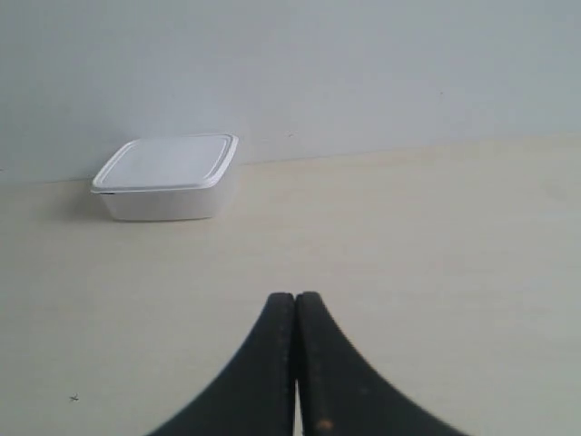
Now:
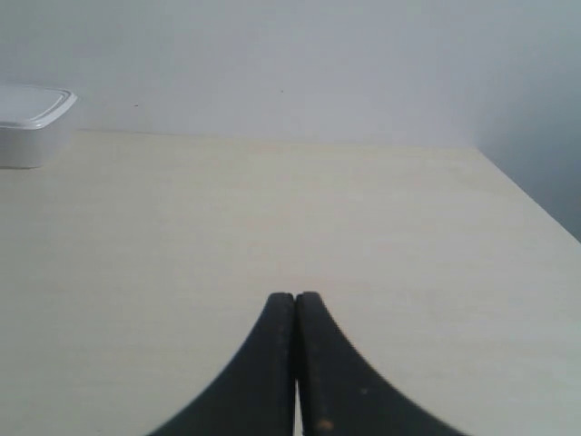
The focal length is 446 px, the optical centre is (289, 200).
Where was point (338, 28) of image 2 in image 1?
[505, 11]
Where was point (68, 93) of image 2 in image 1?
[230, 136]
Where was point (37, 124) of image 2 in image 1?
[211, 181]
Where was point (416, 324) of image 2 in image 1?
out of view
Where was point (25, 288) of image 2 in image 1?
[230, 358]
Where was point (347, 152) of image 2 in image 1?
[527, 147]
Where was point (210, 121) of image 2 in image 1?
[363, 136]
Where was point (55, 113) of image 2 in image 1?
[224, 164]
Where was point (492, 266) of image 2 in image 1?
out of view
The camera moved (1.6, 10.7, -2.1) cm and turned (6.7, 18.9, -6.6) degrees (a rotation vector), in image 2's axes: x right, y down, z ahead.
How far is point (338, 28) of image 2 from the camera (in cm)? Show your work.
Same point in image 1: (505, 11)
Lens distortion: small
With the camera's turn undone = (505, 11) rotated by (-6.7, -18.9, 6.6) degrees = (353, 100)
Parallax in y = 100 - 28 = 72 px
Pixels from centre = 100 - 200 = -100 px
Depth = (focal length * move down - pixels from centre * move ahead) / parallax = (446 * 10.7 - (-100) * (-2.1)) / 72 = (4772.2 - 210) / 72 = 4562.2 / 72 = 63.4 cm
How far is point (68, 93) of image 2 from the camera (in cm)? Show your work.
Same point in image 1: (230, 136)
Lens distortion: small
With the camera's turn undone = (230, 136) rotated by (-6.7, -18.9, 6.6) degrees = (75, 169)
Parallax in y = 169 - 93 = 76 px
Pixels from centre = 169 - 200 = -31 px
Depth = (focal length * move down - pixels from centre * move ahead) / parallax = (446 * 10.7 - (-31) * (-2.1)) / 76 = (4772.2 - 65.1) / 76 = 4707.1 / 76 = 61.9 cm
